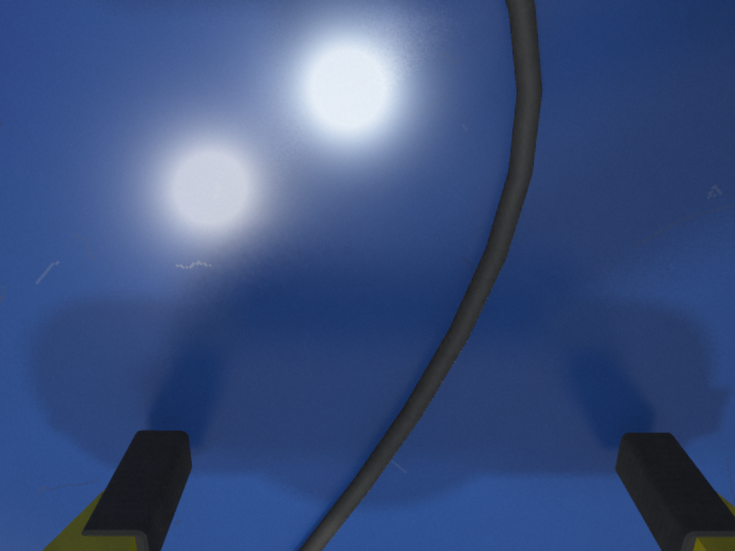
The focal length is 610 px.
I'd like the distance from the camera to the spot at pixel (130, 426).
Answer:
Looks like 4.9 in.
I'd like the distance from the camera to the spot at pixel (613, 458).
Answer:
Looks like 5.1 in.
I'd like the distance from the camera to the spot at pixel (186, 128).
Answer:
Looks like 4.1 in.
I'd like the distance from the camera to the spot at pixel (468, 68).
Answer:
Looks like 3.9 in.
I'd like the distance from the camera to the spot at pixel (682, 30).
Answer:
Looks like 3.9 in.
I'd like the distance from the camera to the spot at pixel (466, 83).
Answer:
Looks like 4.0 in.
